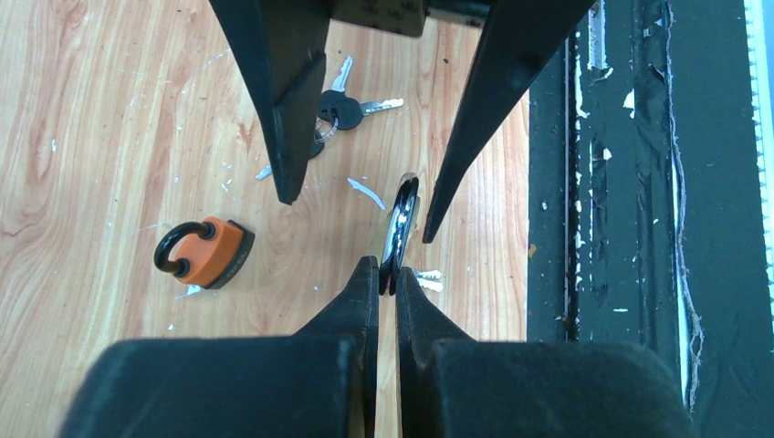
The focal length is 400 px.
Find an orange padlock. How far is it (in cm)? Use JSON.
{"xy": [216, 245], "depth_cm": 23.2}
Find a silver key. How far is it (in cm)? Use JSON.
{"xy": [339, 82], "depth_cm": 28.9}
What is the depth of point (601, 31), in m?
0.29
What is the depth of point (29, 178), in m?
0.29
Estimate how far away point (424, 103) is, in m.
0.28
